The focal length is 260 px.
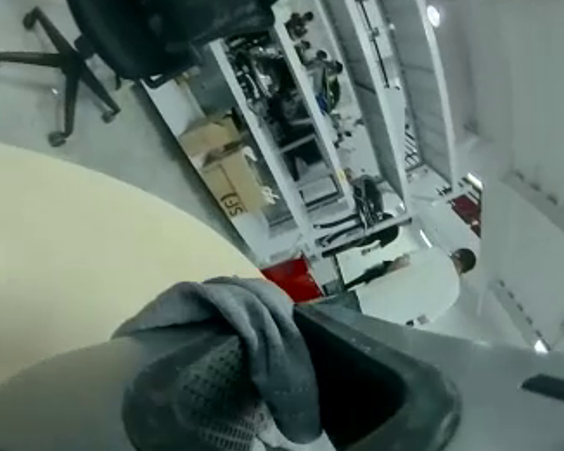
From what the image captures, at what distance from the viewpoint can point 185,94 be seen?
5.483ft

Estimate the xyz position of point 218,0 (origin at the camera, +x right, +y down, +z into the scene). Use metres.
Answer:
(-0.286, -0.996, 0.889)

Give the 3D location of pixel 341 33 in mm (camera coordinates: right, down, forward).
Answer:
(414, -1282, 1449)

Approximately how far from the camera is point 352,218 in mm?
1909

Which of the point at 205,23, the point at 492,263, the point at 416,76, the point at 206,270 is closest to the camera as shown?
the point at 206,270

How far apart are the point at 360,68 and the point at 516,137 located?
1915 mm

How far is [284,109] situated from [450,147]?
6.150 ft

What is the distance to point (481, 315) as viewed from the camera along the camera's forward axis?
14.021 ft

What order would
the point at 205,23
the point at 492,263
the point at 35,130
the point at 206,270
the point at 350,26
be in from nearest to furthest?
the point at 206,270 < the point at 35,130 < the point at 205,23 < the point at 350,26 < the point at 492,263

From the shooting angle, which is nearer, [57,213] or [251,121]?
[57,213]

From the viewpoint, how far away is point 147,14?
0.80m

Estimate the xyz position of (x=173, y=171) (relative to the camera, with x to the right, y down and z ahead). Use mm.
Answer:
(-695, -332, 1573)

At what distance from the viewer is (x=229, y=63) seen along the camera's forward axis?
125.5cm

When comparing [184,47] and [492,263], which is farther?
[492,263]

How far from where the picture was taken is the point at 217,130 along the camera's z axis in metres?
1.39

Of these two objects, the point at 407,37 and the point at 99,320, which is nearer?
the point at 99,320

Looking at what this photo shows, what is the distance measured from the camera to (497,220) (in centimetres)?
277.6

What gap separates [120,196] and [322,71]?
1.67 metres

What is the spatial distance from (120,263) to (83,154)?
1.10 m

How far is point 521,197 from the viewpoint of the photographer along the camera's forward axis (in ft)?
6.81

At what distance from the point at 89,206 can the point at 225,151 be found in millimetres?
1481

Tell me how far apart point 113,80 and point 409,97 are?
219.1 cm

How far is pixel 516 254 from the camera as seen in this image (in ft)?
8.95
